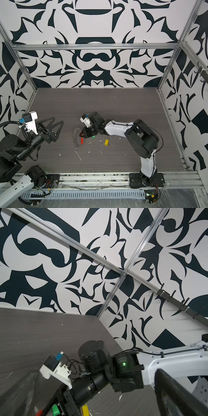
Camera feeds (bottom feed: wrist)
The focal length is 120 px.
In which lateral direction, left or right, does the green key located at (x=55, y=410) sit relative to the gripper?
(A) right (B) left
(B)
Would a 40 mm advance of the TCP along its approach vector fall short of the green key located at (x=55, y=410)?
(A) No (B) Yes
(B)
